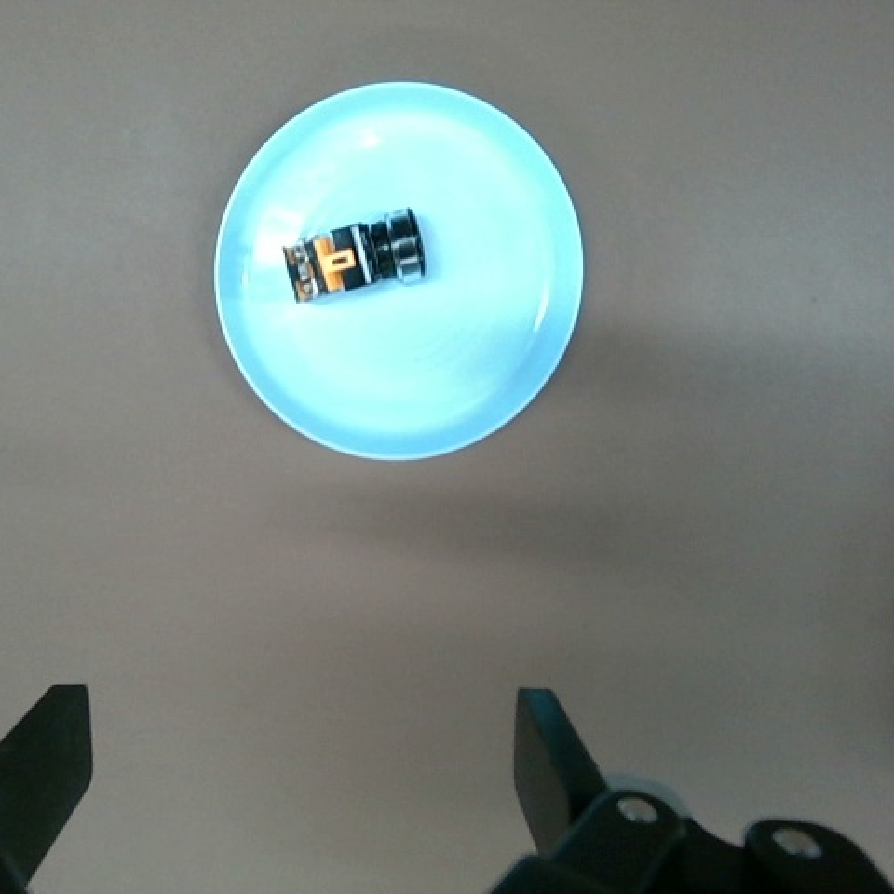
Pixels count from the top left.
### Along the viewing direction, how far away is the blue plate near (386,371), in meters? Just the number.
0.389

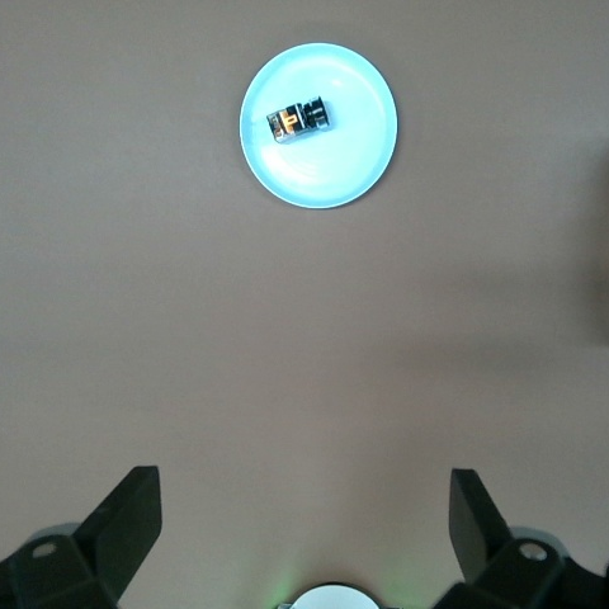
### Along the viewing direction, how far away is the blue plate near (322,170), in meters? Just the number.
0.598

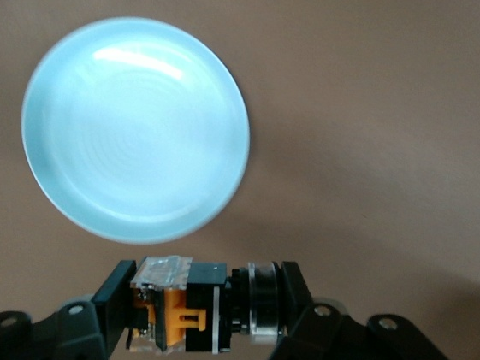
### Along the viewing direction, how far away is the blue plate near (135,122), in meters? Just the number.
0.284

